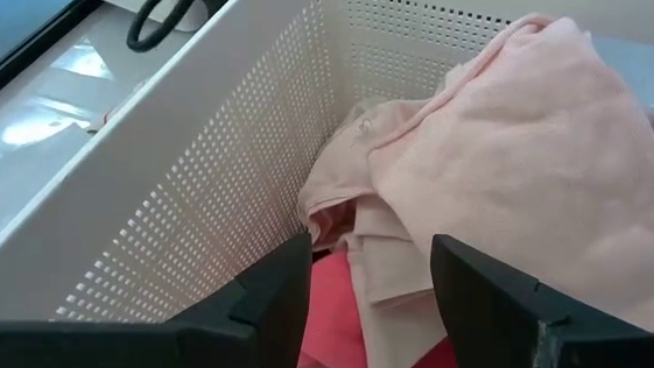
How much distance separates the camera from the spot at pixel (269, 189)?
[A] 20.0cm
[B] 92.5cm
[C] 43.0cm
[A] 20.0cm

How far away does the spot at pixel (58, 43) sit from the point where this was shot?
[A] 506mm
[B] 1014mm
[A] 506mm

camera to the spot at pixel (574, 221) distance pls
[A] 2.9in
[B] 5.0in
[B] 5.0in

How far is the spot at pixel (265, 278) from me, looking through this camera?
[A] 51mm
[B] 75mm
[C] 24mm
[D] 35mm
[B] 75mm

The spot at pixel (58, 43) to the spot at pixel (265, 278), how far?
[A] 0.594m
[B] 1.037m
[A] 0.594m

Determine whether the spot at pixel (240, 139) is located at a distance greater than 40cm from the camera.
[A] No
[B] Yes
[A] No

